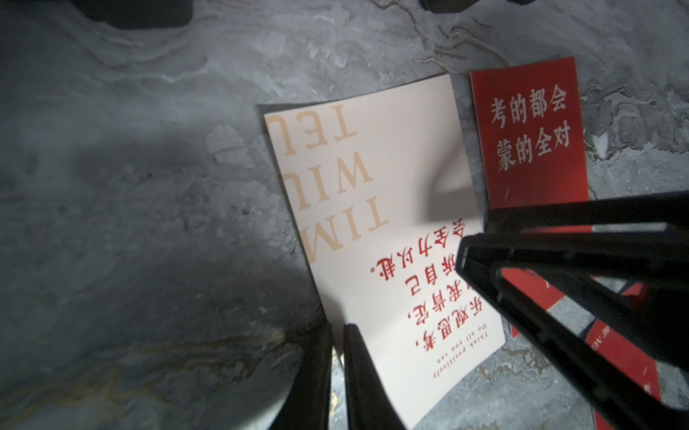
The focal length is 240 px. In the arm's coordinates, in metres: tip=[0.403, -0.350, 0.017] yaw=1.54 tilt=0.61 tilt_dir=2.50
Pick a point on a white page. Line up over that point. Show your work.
White page: at (391, 132)
Spot straight below the gripper: (335, 333)
Error right in the image ≈ 0.027 m
Error up in the image ≈ 0.081 m
Image right, in the arm's axes = (cos(yaw), sin(yaw)) = (cos(1.54), sin(1.54)) = (0.031, 1.000)
Image up, in the arm's axes = (-sin(yaw), cos(yaw)) = (-1.000, 0.031)
Move = error right · image right + error up · image up = 0.027 · (0.031, 1.000) + 0.081 · (-1.000, 0.031) = (-0.080, 0.030) m
Target = tip + move = (0.403, -0.350) + (-0.080, 0.030) = (0.323, -0.320) m
Length of the move = √((-0.080)² + 0.030²) = 0.085 m
Lined up before the move (within 0.02 m)? 0.085 ≥ 0.02, so no
